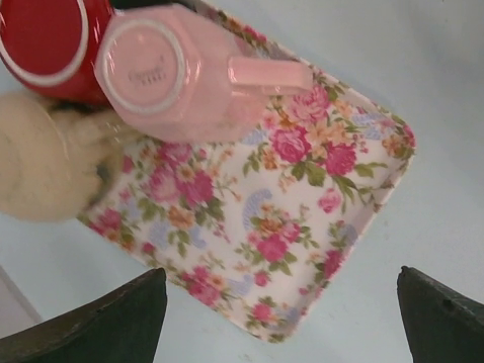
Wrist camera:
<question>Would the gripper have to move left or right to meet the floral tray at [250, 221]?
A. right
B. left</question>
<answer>B.</answer>
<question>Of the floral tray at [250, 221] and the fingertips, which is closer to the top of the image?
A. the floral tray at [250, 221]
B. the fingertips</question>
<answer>A.</answer>
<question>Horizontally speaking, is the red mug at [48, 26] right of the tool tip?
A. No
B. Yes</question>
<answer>A.</answer>
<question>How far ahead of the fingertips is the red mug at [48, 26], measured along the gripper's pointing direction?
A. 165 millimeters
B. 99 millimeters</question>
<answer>A.</answer>
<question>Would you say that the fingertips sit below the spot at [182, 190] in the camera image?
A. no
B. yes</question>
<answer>B.</answer>
